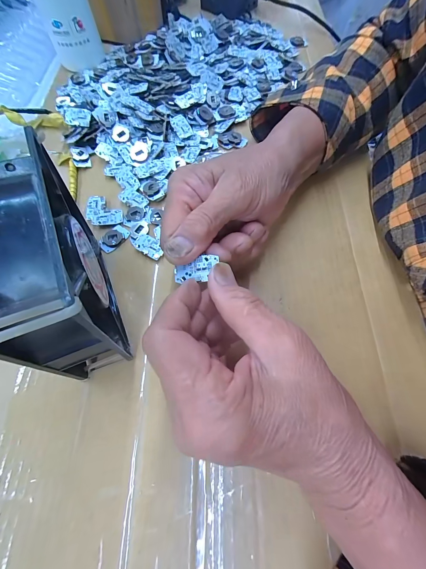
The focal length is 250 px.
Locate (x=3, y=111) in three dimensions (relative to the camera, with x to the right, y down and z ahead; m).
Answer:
(-0.242, -0.200, 0.287)

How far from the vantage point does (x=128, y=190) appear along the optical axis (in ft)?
0.860

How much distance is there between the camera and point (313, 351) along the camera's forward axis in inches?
4.73

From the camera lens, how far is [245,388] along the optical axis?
4.15 inches

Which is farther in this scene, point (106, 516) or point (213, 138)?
point (213, 138)

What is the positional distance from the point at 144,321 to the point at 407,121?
11.08 inches

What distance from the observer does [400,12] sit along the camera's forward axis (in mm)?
230

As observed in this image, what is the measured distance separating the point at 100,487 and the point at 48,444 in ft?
0.159

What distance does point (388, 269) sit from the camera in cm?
23.0

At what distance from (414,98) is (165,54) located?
31.7 cm

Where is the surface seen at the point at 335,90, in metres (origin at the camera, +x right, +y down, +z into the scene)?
(0.109, -0.172, 0.221)

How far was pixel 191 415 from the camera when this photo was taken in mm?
97

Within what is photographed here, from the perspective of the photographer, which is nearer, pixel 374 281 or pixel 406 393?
pixel 406 393

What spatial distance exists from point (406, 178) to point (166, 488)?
303mm

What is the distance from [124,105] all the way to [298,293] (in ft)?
0.942

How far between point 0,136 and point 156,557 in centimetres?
44.2

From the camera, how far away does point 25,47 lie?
359mm

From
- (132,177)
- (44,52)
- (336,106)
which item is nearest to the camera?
(336,106)

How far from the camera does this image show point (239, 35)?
0.374 meters

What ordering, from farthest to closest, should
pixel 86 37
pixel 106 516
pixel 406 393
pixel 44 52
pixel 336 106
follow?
pixel 44 52 > pixel 86 37 > pixel 336 106 > pixel 406 393 > pixel 106 516

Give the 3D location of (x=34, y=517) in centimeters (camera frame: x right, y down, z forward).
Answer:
(-11.5, 15.0, 16.0)

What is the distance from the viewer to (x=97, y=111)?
282 mm

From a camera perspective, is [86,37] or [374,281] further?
[86,37]
